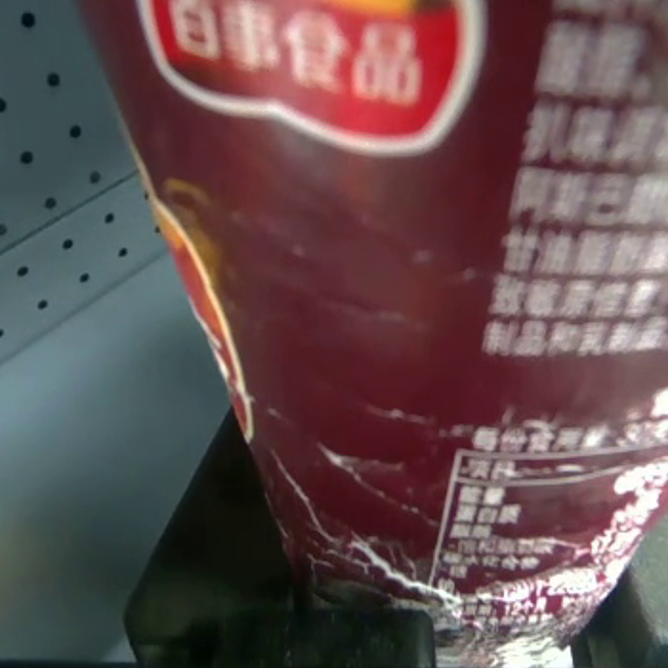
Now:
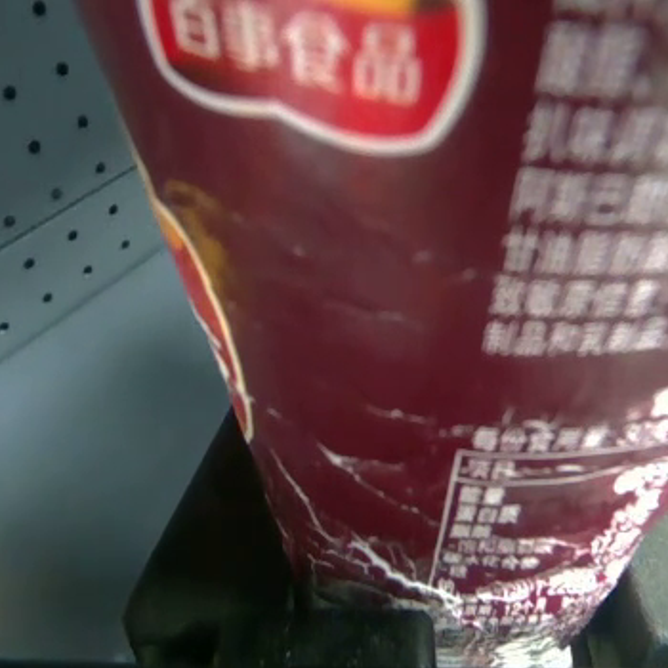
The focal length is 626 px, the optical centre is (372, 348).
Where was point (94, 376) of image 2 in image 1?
[126, 354]
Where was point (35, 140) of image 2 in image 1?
[76, 125]
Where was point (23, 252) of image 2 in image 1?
[63, 233]
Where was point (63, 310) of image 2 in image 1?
[99, 290]
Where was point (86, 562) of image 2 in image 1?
[115, 529]
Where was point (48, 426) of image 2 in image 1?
[82, 400]
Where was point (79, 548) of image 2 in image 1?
[108, 516]
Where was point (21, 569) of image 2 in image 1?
[54, 534]
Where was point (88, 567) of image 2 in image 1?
[116, 535]
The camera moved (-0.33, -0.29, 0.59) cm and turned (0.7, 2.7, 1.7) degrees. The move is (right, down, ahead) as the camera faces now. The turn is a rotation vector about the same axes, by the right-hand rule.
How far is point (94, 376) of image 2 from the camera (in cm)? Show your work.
In image 1: (126, 354)
Lens distortion: small
Corrected for the turn = (126, 354) rotated by (-0.7, -2.7, -1.7) degrees = (92, 370)
Parallax in y = 370 - 376 = -6 px, too small to triangulate
Depth ~ 29.0 cm
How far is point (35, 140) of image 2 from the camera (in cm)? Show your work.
In image 1: (76, 125)
Lens distortion: small
Corrected for the turn = (76, 125) rotated by (-0.7, -2.7, -1.7) degrees = (34, 138)
Parallax in y = 138 - 140 = -2 px, too small to triangulate
Depth ~ 26.9 cm
